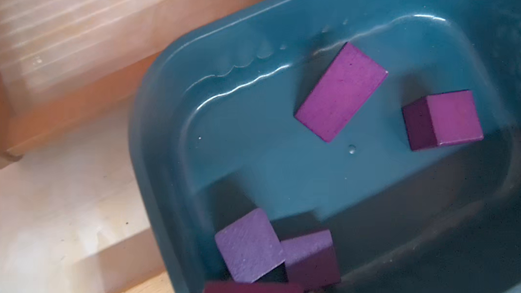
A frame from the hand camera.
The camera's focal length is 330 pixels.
> need width of the purple brick located at (353, 77)
2.8cm wide.
> Report the longest visible dimension of the purple brick located at (353, 77).
I'd say 5.5cm.
> how far away is the teal storage bin located at (460, 225) from the camera in this shot
21.1cm from the camera.
